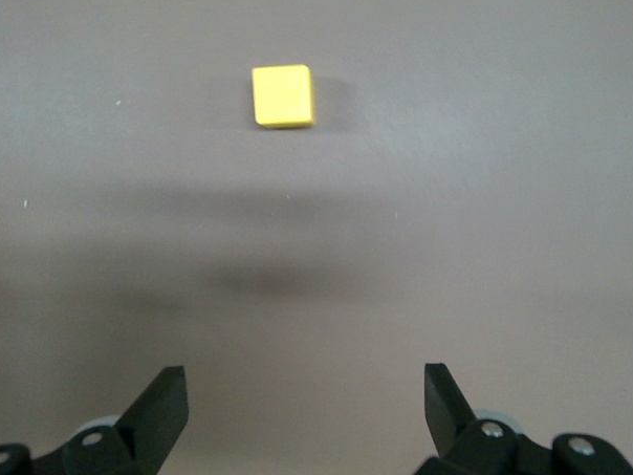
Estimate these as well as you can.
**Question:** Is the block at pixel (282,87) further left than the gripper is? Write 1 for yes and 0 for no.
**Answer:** 1

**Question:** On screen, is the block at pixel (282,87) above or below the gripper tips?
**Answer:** above

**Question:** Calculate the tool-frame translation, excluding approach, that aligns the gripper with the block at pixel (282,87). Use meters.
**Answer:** 0.032 m left, 0.158 m up

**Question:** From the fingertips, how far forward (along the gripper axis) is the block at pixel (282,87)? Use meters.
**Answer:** approximately 0.218 m

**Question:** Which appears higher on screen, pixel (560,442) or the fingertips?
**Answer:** the fingertips

